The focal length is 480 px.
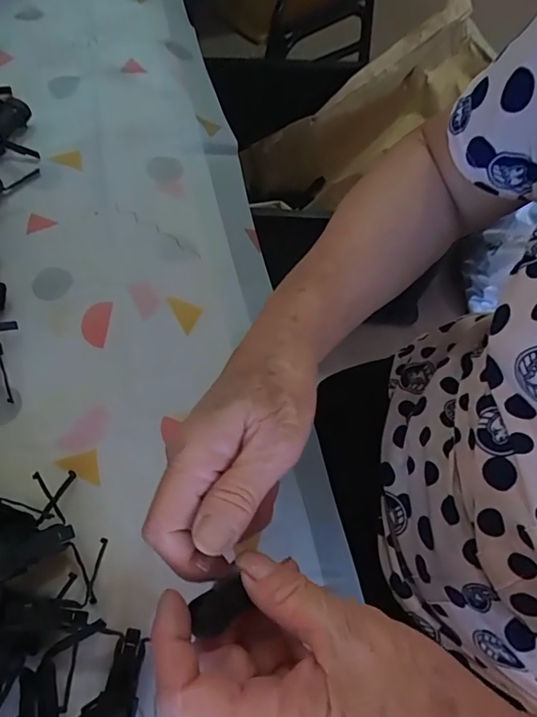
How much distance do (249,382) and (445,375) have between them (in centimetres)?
20.4

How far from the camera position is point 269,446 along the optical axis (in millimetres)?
211

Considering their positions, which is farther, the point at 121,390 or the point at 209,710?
the point at 121,390

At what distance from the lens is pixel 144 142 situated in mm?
439

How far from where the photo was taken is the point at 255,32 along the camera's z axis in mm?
1018

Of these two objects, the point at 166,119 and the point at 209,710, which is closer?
the point at 209,710

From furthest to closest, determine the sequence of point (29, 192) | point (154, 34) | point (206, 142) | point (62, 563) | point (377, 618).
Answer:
1. point (154, 34)
2. point (206, 142)
3. point (29, 192)
4. point (62, 563)
5. point (377, 618)

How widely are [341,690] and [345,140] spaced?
40.61 inches

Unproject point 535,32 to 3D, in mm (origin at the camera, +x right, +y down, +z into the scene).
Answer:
(129, -159, 269)

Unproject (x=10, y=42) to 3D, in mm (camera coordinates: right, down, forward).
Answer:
(-278, -334, 502)

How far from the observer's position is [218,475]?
8.23 inches

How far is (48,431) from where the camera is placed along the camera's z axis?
0.310 meters

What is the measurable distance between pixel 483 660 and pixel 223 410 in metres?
0.268

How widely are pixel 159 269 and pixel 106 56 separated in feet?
0.907

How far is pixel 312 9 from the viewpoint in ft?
3.311

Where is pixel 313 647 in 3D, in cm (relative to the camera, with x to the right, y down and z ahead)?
(1.6, 11.1, 17.6)

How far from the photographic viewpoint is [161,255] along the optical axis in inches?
15.07

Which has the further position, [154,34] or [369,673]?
[154,34]

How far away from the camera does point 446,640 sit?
13.35 inches

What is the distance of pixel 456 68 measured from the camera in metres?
0.967

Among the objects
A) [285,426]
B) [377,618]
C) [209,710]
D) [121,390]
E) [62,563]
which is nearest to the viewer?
[209,710]

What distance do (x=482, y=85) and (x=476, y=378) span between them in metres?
0.172

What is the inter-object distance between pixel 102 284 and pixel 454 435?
10.99 inches
